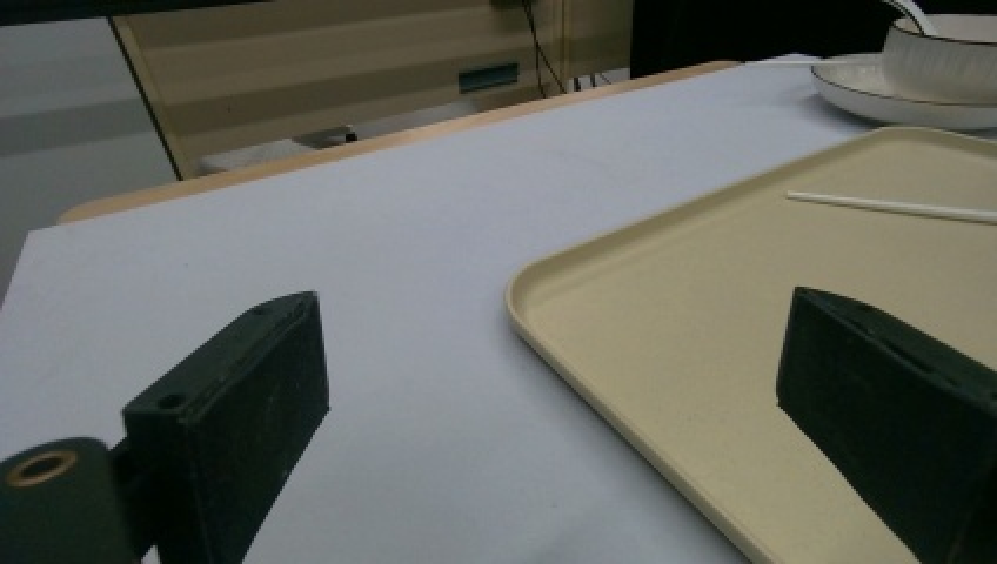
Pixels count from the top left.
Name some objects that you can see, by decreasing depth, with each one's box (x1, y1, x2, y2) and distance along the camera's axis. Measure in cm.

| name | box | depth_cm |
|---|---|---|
| white plate | [811, 54, 997, 132] | 46.0 |
| white chopstick | [788, 190, 997, 223] | 29.7 |
| beige tray | [506, 127, 997, 564] | 22.6 |

